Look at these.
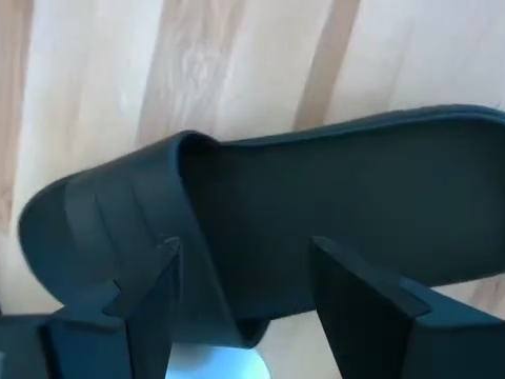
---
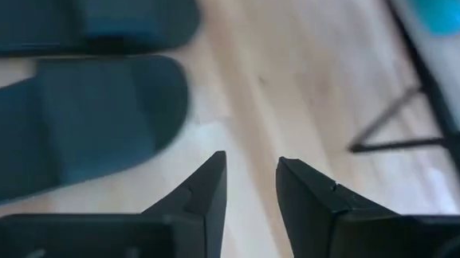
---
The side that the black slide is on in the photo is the left.
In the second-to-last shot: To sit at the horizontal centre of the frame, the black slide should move left.
